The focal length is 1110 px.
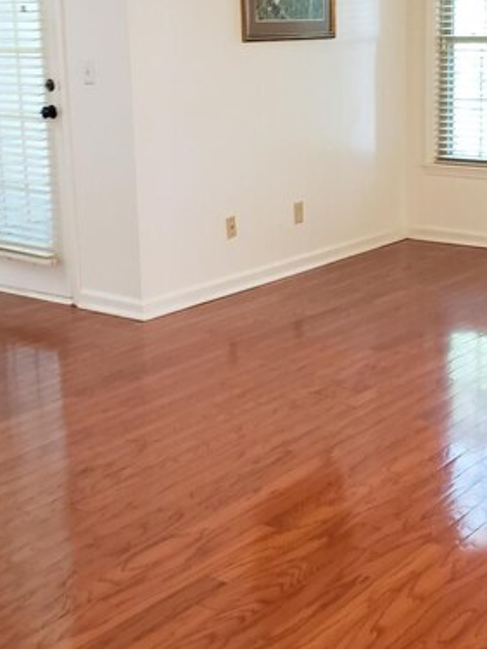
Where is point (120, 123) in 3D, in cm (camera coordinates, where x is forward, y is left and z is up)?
(501, 55, 90)

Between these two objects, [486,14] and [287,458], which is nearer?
[287,458]

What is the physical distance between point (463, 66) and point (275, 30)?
55.2 inches

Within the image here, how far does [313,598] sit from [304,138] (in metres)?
3.60

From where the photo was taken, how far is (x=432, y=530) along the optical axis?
3.03 m

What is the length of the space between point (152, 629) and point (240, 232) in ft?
10.6

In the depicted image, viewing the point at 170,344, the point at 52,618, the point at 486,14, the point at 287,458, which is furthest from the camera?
the point at 486,14

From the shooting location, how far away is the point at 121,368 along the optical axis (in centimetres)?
451

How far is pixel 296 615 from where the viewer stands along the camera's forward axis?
105 inches

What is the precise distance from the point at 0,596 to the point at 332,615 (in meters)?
0.81

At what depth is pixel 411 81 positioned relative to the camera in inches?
260

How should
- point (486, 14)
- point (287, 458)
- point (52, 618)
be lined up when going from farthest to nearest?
point (486, 14) → point (287, 458) → point (52, 618)

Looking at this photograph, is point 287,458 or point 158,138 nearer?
point 287,458

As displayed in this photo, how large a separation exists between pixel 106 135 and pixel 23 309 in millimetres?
965

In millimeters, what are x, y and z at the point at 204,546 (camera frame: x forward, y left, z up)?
(3026, 97, -580)

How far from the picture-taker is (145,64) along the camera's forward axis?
16.3 ft

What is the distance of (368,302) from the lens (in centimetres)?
539

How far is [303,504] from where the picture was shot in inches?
127

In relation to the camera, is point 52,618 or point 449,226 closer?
point 52,618

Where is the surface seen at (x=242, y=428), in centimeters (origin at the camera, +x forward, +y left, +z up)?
(383, 0, -35)

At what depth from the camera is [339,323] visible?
5.05 metres

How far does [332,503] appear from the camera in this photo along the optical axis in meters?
3.24

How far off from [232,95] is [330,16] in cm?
90
